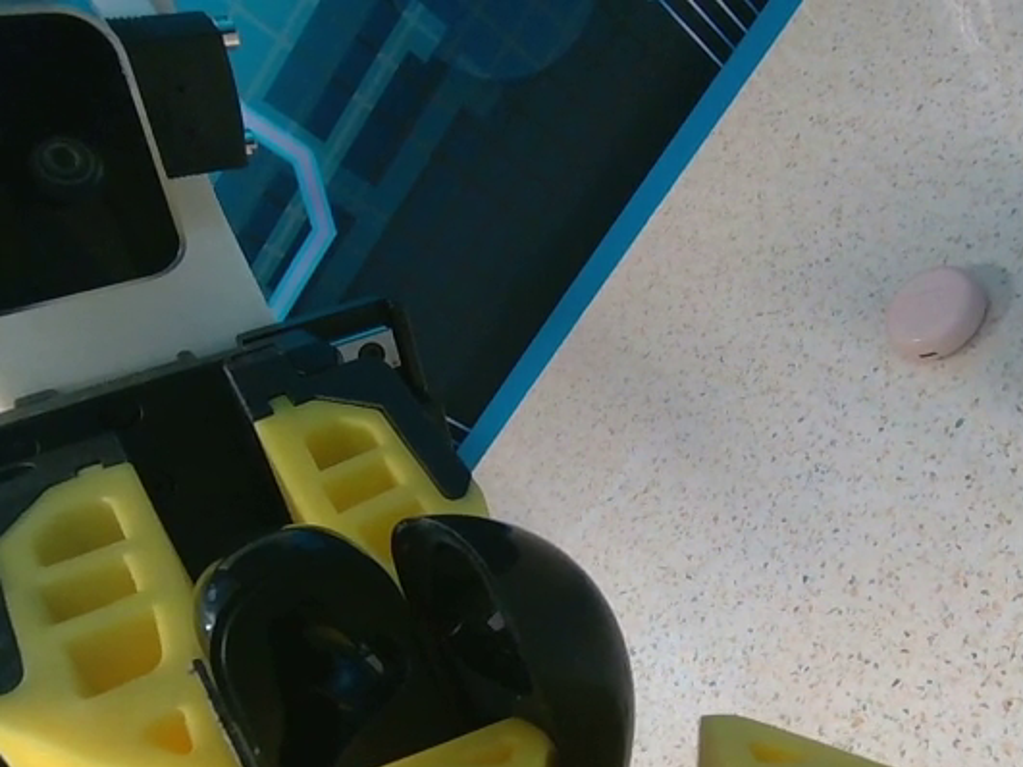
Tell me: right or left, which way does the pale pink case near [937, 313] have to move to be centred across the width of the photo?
left
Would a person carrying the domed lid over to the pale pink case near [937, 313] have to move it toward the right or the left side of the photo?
right
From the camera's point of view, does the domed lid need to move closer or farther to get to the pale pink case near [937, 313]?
farther
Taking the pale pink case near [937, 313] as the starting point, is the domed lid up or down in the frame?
down
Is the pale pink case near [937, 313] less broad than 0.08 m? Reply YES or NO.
YES
